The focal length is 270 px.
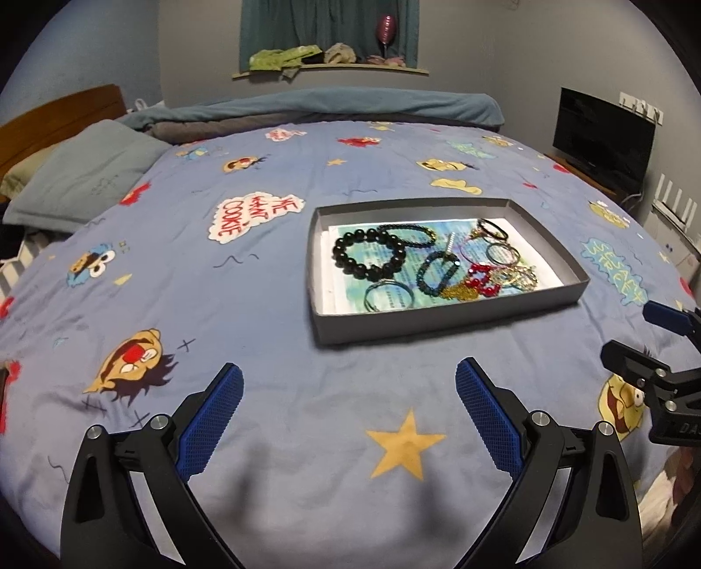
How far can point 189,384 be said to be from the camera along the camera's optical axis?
18.5 centimetres

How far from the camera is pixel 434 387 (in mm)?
184

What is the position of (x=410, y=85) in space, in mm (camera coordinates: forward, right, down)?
(1788, 516, -1747)

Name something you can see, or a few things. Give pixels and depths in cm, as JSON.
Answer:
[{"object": "bed", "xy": [307, 385], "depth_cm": 19.0}]

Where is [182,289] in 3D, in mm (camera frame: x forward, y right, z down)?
(269, -194, 0)

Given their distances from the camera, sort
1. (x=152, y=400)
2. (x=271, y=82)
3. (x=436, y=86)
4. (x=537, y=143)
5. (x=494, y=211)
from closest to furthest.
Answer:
1. (x=152, y=400)
2. (x=494, y=211)
3. (x=537, y=143)
4. (x=271, y=82)
5. (x=436, y=86)

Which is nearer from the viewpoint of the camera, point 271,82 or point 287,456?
point 287,456

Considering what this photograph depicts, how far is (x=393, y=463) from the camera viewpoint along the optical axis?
0.488ft

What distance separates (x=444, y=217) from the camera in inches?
14.03

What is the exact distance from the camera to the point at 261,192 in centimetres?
44.6

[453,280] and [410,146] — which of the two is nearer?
[453,280]

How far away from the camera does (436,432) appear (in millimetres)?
161

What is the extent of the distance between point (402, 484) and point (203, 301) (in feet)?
0.822

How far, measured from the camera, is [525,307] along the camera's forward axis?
0.707 feet

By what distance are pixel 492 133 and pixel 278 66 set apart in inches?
64.77

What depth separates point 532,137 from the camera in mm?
1461

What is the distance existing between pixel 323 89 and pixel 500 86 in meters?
1.844

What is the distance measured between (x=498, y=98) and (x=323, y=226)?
2509 millimetres
